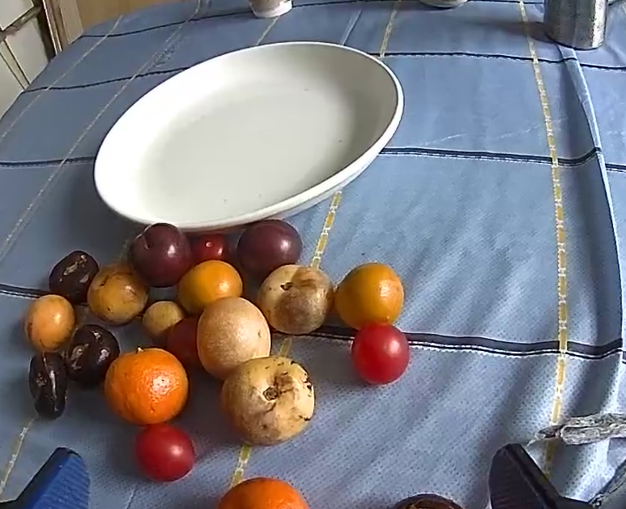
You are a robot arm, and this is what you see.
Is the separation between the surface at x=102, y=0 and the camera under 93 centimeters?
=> no
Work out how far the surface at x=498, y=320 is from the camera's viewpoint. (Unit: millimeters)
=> 269
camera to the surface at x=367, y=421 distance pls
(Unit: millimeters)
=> 247
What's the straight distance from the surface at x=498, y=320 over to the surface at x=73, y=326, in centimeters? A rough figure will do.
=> 28
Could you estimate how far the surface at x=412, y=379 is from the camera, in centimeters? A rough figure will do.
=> 26
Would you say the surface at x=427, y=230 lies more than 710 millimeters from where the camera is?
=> no
